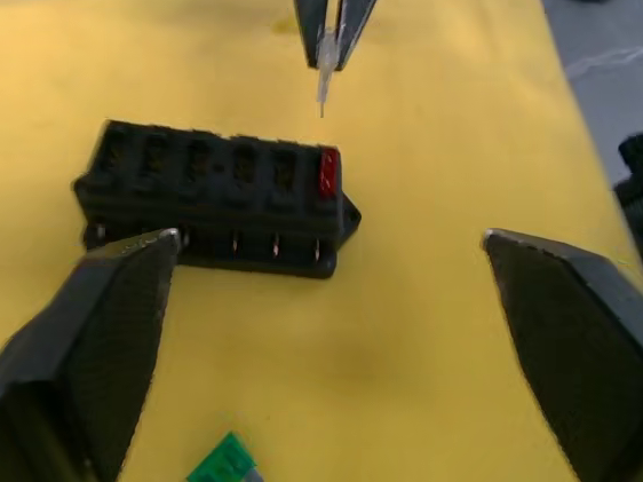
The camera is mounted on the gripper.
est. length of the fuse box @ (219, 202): 0.103 m
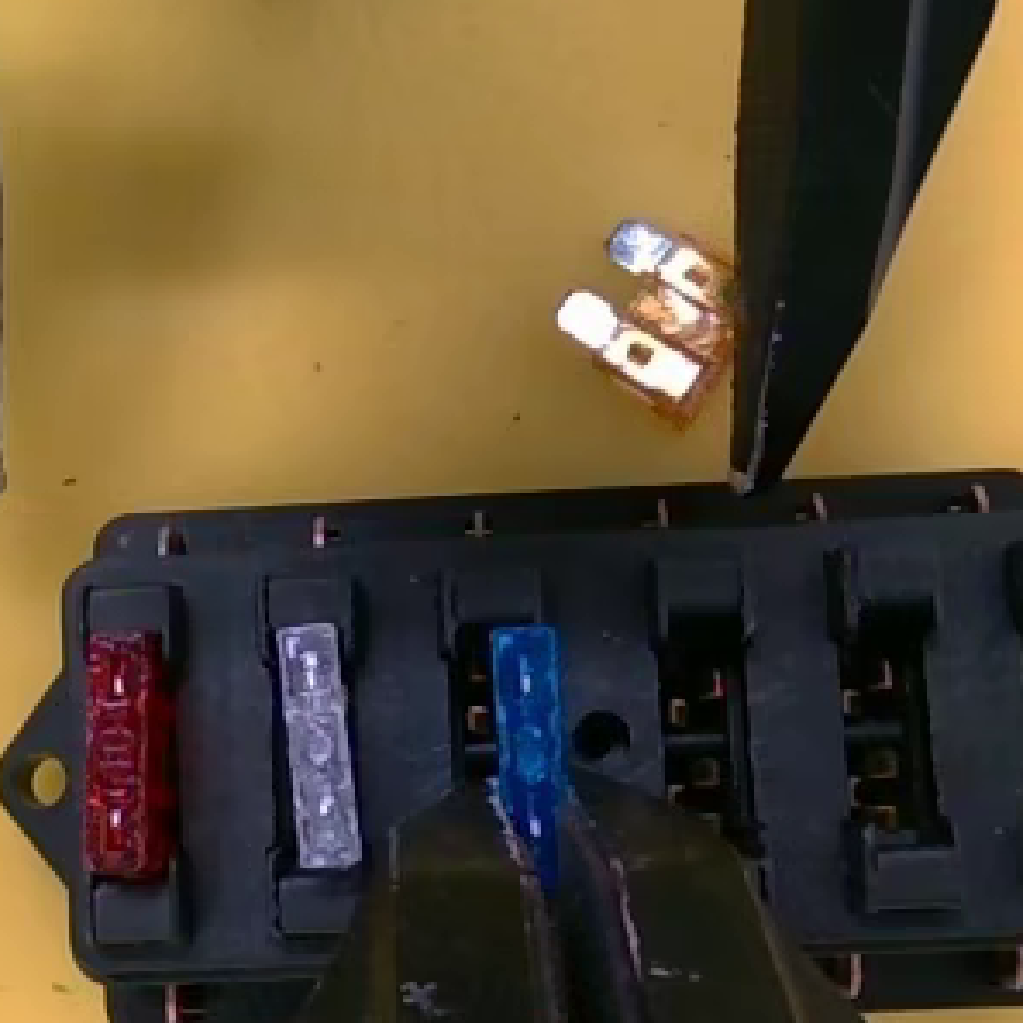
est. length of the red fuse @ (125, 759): 0.019 m
